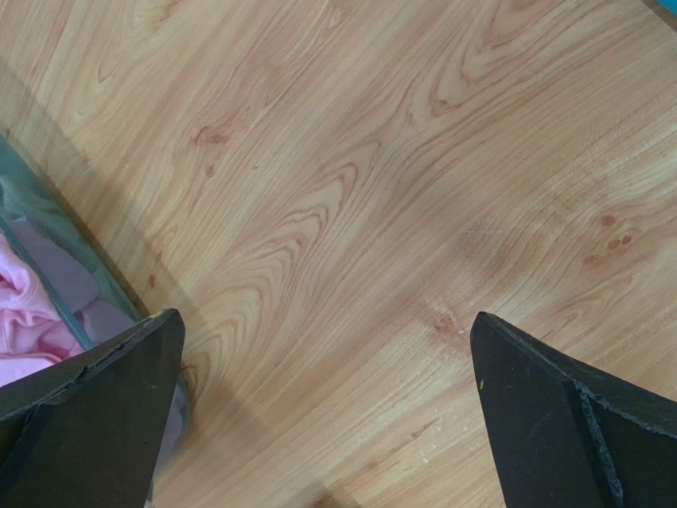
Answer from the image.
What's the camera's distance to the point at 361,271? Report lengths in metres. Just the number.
0.289
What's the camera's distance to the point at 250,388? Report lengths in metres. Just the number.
0.341
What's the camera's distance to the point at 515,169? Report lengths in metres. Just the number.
0.244
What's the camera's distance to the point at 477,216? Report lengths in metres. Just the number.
0.256
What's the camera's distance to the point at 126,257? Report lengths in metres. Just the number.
0.368
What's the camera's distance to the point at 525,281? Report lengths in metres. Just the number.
0.252
